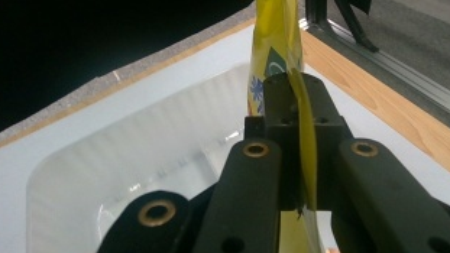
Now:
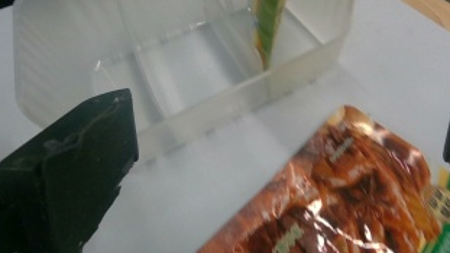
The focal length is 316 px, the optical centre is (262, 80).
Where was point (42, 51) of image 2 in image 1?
[51, 222]
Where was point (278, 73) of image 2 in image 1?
hidden
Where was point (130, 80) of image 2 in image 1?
hidden
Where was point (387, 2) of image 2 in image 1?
[366, 121]
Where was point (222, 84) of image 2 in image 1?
hidden
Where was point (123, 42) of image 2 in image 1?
[125, 183]
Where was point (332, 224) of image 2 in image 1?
out of view
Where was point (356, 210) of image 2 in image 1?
out of view
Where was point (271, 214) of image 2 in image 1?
out of view
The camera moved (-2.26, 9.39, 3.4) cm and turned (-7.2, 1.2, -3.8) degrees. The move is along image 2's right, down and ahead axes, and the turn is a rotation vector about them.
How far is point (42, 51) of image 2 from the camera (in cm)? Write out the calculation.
Same point in image 1: (51, 222)
Lens distortion: small
With the camera's turn undone = (51, 222) rotated by (7.2, -1.2, 3.8) degrees = (43, 164)
Shift in y = 164 − 51 = 113 px
Pixels from centre = 164 − 80 = 84 px
Depth = (focal length × move down − pixels from centre × move ahead) / shift = (316 × 9.39 − 84 × 3.4) / 113 = (2967.24 − 285.6) / 113 = 2681.64 / 113 = 23.7 cm
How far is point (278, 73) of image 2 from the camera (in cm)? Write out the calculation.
Same point in image 1: hidden, so can't triangulate
Estimated depth ≈ 23.5 cm
